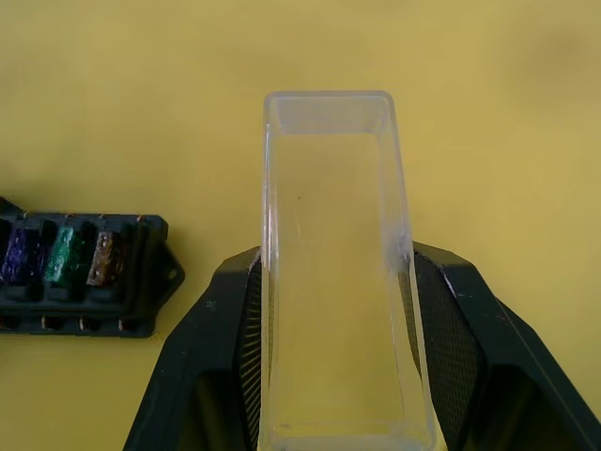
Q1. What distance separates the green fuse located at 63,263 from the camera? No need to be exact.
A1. 13 cm

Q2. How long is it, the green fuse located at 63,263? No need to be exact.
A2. 2 cm

